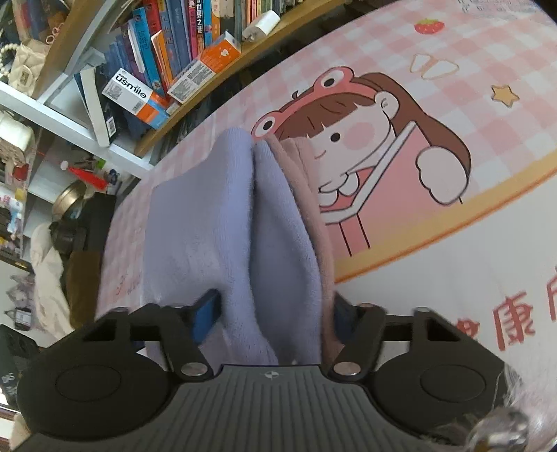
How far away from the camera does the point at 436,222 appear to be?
0.442 feet

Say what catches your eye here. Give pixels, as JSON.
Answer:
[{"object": "pink garment", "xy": [306, 195]}, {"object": "lavender cloth", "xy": [195, 223]}]

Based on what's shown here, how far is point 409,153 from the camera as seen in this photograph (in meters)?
0.161

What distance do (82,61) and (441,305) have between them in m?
0.817

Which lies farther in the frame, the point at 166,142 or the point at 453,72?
the point at 166,142

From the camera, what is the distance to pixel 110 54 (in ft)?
1.117

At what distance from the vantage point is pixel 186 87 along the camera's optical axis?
38.4 cm

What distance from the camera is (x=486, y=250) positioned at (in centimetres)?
10.8

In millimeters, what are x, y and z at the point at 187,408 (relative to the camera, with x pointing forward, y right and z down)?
(43, -17, 36)

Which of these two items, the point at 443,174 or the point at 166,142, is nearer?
the point at 443,174

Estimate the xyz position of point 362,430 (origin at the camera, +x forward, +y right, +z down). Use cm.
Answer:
(3.7, 1.8, 3.8)

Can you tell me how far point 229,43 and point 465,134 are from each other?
1.183 feet

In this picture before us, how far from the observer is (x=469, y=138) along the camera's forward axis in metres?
0.132

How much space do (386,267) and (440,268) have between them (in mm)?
34

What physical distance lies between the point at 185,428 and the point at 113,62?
0.565 m

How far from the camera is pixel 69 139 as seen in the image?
0.389 metres

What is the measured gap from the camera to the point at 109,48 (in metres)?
0.329

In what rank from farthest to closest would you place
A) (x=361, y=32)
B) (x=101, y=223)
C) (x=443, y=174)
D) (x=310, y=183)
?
(x=101, y=223) > (x=361, y=32) > (x=310, y=183) > (x=443, y=174)
